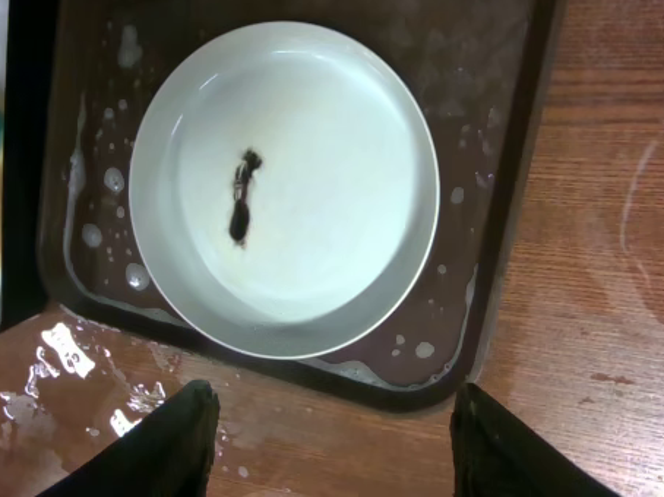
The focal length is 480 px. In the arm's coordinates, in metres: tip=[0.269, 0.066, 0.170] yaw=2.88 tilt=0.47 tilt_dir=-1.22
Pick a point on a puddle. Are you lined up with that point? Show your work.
Puddle: pixel (57, 367)
Going straight down, the gripper lands at: (421, 281)
Gap right in the picture ≈ -0.265 m
Gap up in the picture ≈ -0.077 m
Picture right, in the arm's axes = (cos(yaw), sin(yaw)) = (cos(2.88), sin(2.88)) = (-0.966, 0.259)
Picture up, in the arm's axes = (-sin(yaw), cos(yaw)) = (-0.259, -0.966)
Move = gap right × picture right + gap up × picture up = -0.265 × (-0.966, 0.259) + (-0.077) × (-0.259, -0.966) = (0.276, 0.006) m
New position = tip + move = (0.269, 0.066) + (0.276, 0.006) = (0.545, 0.072) m
Distance to move = √(0.276² + 0.006²) = 0.276 m
Lined up (within 0.02 m)? 0.276 ≥ 0.02, so no
